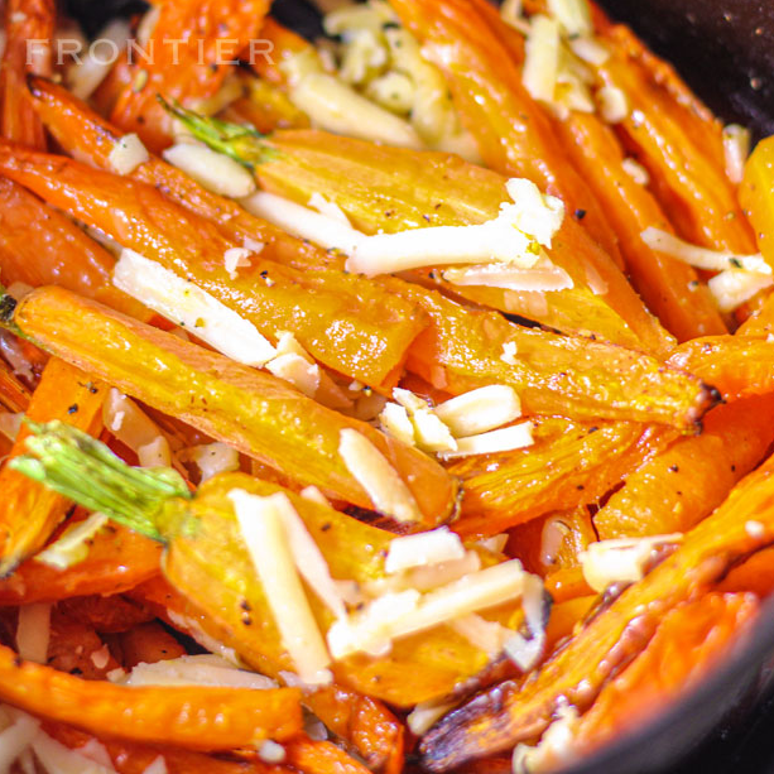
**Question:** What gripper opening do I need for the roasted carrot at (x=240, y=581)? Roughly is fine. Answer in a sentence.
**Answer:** Edge to edge, the roasted carrot at (x=240, y=581) spans 22 millimetres.

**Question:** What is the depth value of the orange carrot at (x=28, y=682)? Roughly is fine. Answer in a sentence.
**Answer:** The range from the camera to the orange carrot at (x=28, y=682) is 234 millimetres.

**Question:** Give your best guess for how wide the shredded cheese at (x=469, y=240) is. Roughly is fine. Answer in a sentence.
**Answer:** The width across the shredded cheese at (x=469, y=240) works out to 6 millimetres.

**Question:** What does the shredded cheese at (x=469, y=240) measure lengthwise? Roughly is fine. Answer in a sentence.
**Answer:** Judging from the image, the shredded cheese at (x=469, y=240) is about 36 millimetres long.

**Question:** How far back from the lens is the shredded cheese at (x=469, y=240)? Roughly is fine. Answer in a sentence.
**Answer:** The camera is separated from the shredded cheese at (x=469, y=240) by 266 millimetres.

